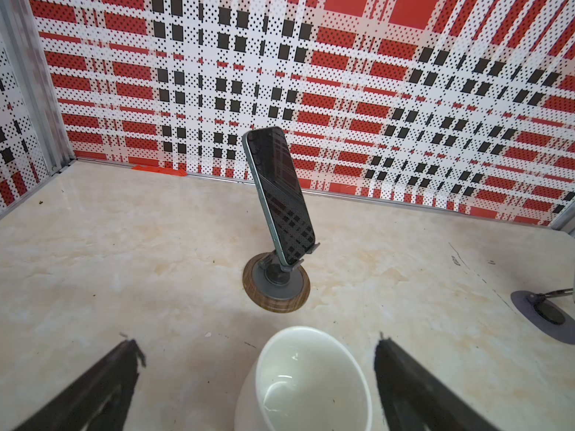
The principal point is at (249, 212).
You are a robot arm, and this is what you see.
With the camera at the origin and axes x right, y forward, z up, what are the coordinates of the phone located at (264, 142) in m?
0.011, 0.276, 0.073
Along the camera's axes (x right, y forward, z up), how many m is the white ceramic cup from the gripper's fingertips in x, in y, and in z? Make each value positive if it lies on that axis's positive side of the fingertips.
0.046, 0.134, -0.107
